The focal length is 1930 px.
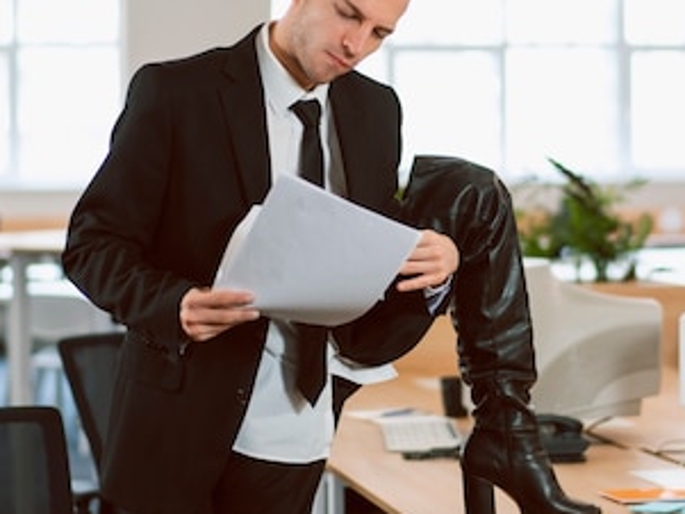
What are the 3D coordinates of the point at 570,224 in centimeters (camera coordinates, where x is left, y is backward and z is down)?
(-73, -618, -11)

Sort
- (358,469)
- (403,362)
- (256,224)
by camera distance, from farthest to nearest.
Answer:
(403,362) → (358,469) → (256,224)

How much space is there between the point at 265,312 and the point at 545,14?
13.8 m

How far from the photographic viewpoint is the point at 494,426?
3163 millimetres

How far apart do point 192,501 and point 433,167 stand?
0.66m

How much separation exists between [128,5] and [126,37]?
111mm

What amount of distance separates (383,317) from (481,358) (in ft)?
0.74

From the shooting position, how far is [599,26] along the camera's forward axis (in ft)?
53.5

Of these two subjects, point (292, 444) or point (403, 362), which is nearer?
point (292, 444)

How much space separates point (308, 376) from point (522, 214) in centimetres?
341

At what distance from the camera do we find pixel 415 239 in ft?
8.93

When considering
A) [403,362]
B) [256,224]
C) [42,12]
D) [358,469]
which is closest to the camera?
[256,224]

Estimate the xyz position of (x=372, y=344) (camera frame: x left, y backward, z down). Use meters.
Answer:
(-0.05, -3.00, 0.14)

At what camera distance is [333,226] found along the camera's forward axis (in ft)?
8.74

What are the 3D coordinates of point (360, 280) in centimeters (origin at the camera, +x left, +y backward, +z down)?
(-3, -275, 3)

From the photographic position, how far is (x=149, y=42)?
22.2 ft

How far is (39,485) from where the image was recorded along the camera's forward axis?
3.45m

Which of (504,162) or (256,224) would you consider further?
(504,162)

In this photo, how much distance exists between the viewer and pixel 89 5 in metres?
15.6

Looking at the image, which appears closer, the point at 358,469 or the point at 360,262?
the point at 360,262

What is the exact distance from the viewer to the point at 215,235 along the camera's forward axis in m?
2.89

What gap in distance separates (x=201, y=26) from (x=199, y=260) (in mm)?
3965

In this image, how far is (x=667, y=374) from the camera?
6.03m
